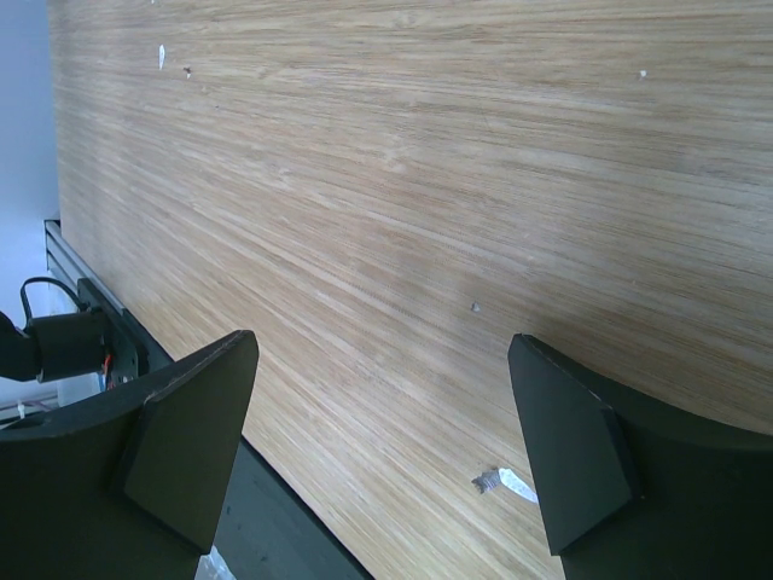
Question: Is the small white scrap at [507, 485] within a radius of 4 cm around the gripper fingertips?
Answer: No

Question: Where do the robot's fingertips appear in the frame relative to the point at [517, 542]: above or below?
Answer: Above

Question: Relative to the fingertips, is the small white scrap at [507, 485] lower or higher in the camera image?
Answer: Lower

